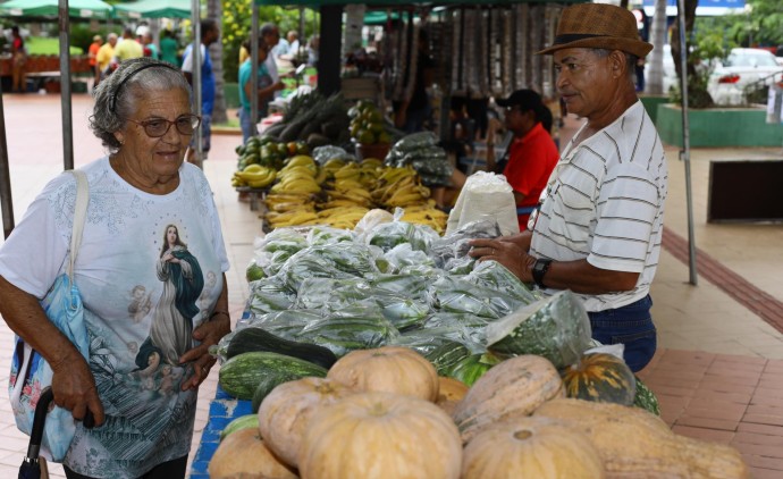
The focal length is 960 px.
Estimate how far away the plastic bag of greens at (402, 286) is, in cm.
376.0
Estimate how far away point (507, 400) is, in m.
2.12
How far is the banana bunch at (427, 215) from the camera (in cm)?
639.5
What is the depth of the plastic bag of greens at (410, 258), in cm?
426.6
